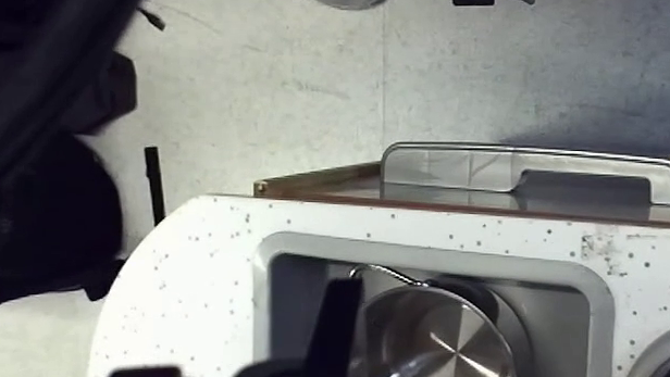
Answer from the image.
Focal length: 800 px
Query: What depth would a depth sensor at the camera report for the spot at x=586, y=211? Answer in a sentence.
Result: The spot at x=586, y=211 sits about 50.5 cm away.
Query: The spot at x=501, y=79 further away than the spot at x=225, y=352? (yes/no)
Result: yes
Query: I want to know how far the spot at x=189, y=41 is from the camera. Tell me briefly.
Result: Close to 132.2 cm.
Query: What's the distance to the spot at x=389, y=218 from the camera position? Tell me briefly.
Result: Close to 53.5 cm.
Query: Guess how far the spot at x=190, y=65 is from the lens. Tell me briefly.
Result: Maybe 132.4 cm.
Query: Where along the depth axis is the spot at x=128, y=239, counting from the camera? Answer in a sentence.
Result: It's roughly 142.6 cm from the lens.
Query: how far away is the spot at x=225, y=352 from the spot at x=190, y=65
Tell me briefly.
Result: 79.1 cm
